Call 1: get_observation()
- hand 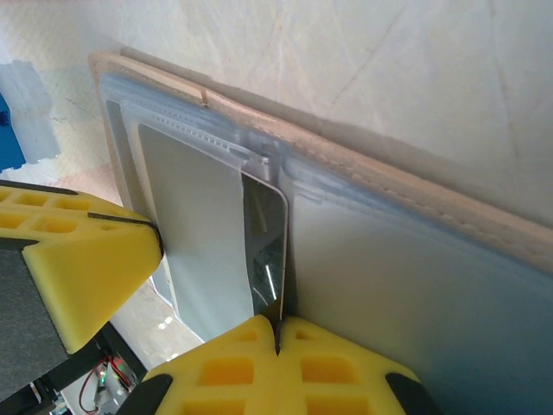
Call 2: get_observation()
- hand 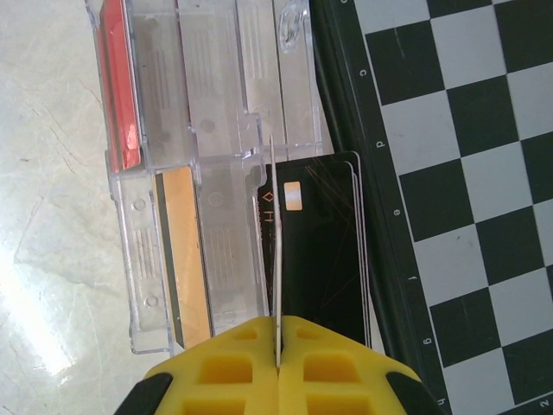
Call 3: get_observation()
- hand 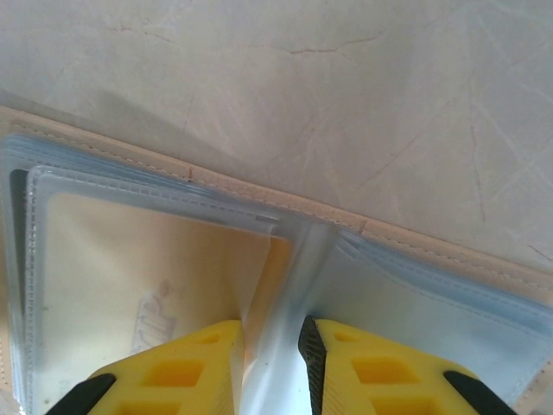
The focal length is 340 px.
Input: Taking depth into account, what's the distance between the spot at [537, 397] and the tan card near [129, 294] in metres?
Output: Around 0.114 m, point to point.
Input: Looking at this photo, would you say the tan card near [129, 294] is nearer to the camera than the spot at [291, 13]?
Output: No.
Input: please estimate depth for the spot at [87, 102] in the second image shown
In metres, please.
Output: Approximately 0.203 m.
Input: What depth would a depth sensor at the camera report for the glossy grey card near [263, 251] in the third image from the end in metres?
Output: Roughly 0.087 m.
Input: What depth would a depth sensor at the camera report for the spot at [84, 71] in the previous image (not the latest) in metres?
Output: About 0.201 m.
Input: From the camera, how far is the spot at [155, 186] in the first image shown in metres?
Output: I'd estimate 0.115 m.
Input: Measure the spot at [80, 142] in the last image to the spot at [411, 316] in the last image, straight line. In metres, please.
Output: I get 0.096 m.
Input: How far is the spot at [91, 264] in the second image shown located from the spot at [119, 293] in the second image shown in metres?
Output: Approximately 0.025 m.
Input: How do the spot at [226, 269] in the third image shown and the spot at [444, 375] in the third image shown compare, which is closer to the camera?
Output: I'd say the spot at [444, 375] in the third image shown.
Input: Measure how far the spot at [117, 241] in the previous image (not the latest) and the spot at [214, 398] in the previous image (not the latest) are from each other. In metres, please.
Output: Estimated: 0.175 m.
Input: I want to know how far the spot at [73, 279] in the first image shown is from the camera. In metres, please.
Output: That's 0.092 m.
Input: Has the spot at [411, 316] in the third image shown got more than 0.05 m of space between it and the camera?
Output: Yes.
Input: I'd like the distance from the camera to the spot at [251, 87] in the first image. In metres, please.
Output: Looks like 0.072 m.
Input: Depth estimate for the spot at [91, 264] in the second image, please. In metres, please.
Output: It's roughly 0.208 m from the lens.
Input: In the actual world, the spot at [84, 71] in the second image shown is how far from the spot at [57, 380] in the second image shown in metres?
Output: About 0.191 m, straight-line.
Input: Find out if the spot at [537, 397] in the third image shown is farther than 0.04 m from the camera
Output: Yes.
